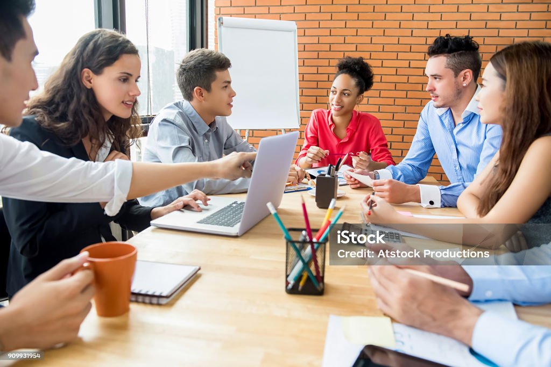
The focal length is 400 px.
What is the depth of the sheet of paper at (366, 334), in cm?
68.5
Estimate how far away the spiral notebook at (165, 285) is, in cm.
82.2
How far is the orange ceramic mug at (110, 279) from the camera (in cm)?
69.5
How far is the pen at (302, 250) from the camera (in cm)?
81.3
